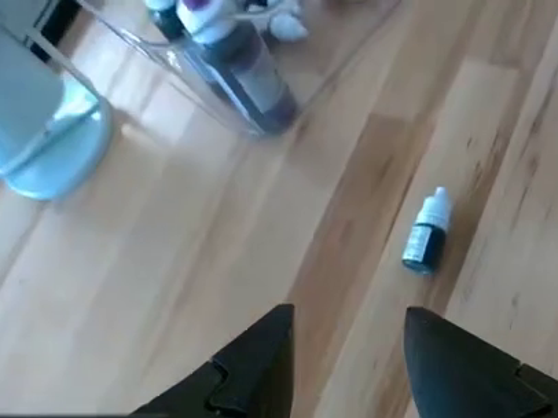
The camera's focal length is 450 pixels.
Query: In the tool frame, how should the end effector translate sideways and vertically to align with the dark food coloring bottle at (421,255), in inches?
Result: right by 1.7 and down by 1.0
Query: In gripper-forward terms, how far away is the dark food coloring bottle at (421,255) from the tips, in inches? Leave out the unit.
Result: 4.8
